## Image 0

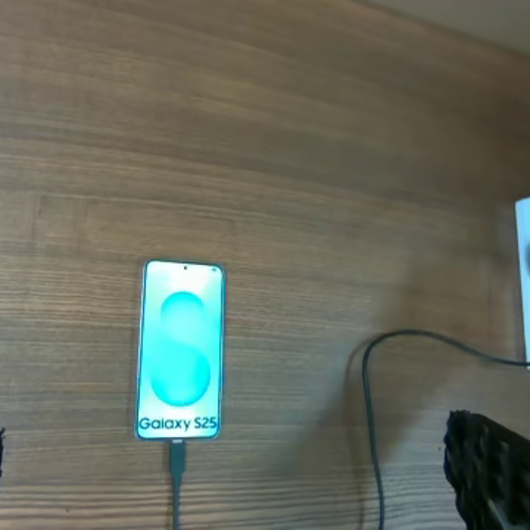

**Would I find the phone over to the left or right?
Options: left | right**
left

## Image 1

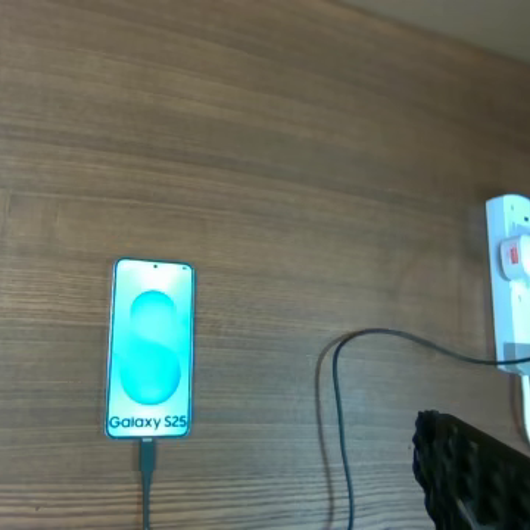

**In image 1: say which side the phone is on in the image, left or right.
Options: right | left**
left

